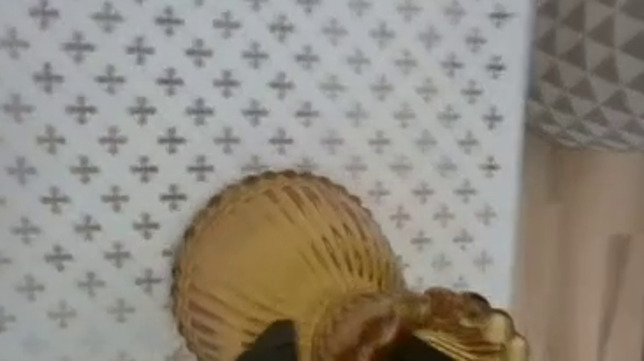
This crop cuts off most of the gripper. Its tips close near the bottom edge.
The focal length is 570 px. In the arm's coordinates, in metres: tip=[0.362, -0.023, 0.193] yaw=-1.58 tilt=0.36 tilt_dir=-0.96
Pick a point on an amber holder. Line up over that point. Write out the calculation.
Amber holder: at (285, 256)
Where the gripper would land: (339, 344)
Offset right in the picture ≈ -0.001 m
Offset up in the picture ≈ 0.012 m
Picture right, in the arm's axes = (cos(yaw), sin(yaw)) = (cos(-1.58), sin(-1.58)) = (-0.009, -1.000)
Picture up, in the arm's axes = (-sin(yaw), cos(yaw)) = (1.000, -0.009)
Move = offset right * picture right + offset up * picture up = -0.001 * (-0.009, -1.000) + 0.012 * (1.000, -0.009) = (0.012, 0.001) m
Target = tip + move = (0.362, -0.023) + (0.012, 0.001) = (0.374, -0.022) m
Length of the move = sqrt(0.012^2 + 0.001^2) = 0.012 m
Already lined up (within 0.02 m)? 0.012 < 0.02, so yes
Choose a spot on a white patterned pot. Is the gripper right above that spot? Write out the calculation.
White patterned pot: at (625, 94)
Where the gripper would land: (339, 344)
Offset right in the picture ≈ 0.190 m
Offset up in the picture ≈ 0.067 m
Picture right, in the arm's axes = (cos(yaw), sin(yaw)) = (cos(-1.58), sin(-1.58)) = (-0.009, -1.000)
Picture up, in the arm's axes = (-sin(yaw), cos(yaw)) = (1.000, -0.009)
Move = offset right * picture right + offset up * picture up = 0.190 * (-0.009, -1.000) + 0.067 * (1.000, -0.009) = (0.065, -0.191) m
Target = tip + move = (0.362, -0.023) + (0.065, -0.191) = (0.427, -0.214) m
Length of the move = sqrt(0.065^2 + (-0.191)^2) = 0.202 m
Lined up (within 0.02 m)? 0.202 >= 0.02, so no
